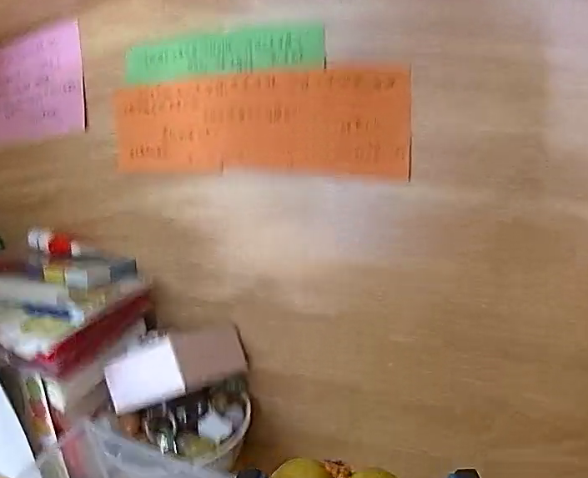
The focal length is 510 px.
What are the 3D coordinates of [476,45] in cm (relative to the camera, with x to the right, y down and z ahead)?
(8.8, -10.3, 23.9)

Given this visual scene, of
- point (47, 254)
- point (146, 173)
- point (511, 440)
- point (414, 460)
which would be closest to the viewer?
point (511, 440)

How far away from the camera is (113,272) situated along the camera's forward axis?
0.365 m

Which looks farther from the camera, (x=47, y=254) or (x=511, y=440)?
(x=47, y=254)

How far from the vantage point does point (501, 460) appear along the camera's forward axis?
0.298 metres

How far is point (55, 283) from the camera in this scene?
13.45 inches

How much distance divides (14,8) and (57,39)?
0.060m

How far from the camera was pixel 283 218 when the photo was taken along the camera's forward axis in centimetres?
31.9

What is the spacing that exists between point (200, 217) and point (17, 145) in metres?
0.202

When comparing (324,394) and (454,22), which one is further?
(324,394)

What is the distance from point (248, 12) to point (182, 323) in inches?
8.89

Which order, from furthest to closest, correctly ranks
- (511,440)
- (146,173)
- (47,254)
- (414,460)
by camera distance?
(47,254) → (146,173) → (414,460) → (511,440)

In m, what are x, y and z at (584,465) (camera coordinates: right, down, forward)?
(0.189, 0.141, 0.273)

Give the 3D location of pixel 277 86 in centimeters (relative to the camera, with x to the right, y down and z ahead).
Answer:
(-1.1, -8.9, 29.1)

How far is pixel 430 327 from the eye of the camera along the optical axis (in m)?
0.297

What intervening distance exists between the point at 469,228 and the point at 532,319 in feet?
0.210

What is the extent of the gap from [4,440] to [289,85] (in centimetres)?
31.4

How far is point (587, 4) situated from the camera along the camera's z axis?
0.206 metres

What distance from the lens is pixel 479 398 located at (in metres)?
0.295

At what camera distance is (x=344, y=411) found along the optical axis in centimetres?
34.0

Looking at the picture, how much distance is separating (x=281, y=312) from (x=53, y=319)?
0.499 ft

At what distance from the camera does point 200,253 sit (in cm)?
35.5

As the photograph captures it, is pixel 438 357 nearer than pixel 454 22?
No
